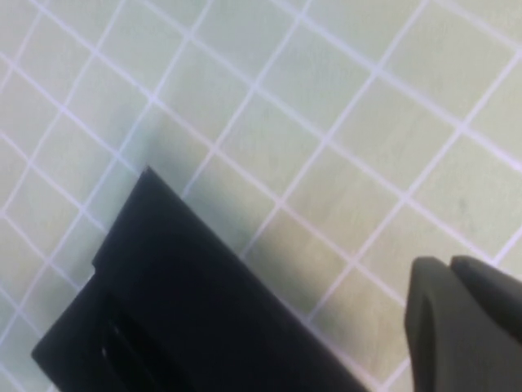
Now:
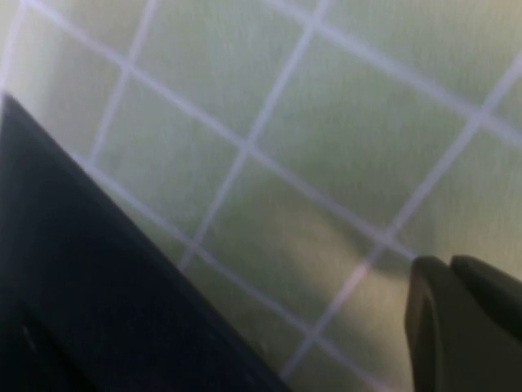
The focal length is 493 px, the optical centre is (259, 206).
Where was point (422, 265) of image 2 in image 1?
on the gripper
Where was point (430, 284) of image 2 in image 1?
on the gripper
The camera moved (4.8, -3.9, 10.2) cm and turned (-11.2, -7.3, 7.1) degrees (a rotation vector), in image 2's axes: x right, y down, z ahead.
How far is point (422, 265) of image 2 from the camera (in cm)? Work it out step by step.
In image 1: it moves with the camera, so can't triangulate
Depth ≈ 11.1 cm
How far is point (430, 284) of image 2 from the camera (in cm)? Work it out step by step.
In image 1: it moves with the camera, so can't triangulate
Depth ≈ 9.8 cm
